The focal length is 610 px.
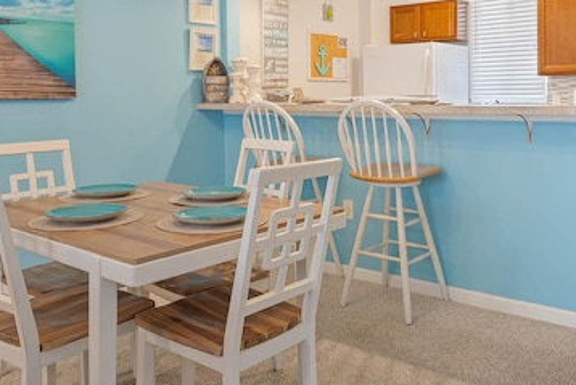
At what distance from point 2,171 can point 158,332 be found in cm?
188

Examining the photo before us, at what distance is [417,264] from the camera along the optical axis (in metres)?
3.43

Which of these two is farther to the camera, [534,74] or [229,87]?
[534,74]

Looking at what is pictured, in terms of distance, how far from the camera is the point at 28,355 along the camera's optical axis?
174cm

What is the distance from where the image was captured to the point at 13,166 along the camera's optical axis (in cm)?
334

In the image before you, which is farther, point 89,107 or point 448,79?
point 448,79

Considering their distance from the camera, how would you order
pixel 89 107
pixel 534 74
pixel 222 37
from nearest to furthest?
pixel 89 107, pixel 222 37, pixel 534 74

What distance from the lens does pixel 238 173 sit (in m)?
2.73

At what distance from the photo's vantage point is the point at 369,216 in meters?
3.20

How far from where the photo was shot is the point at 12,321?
1880 mm

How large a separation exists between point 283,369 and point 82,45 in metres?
2.18

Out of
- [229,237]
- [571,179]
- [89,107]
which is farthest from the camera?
[89,107]

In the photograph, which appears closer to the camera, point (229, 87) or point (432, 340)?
point (432, 340)

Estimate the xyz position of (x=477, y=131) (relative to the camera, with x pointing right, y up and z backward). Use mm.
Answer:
(979, 316, -3081)

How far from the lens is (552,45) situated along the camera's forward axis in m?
4.92

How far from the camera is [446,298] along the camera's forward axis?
129 inches

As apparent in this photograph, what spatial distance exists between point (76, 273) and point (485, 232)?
1.95 meters

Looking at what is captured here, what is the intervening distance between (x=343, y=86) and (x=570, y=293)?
3297 millimetres

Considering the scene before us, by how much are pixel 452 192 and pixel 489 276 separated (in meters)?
0.47

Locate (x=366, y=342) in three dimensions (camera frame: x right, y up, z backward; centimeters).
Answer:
(35, -67, -278)

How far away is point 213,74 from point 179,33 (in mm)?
351

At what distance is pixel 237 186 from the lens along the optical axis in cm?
258

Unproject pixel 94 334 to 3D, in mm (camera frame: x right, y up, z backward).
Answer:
(-500, -365, -1683)
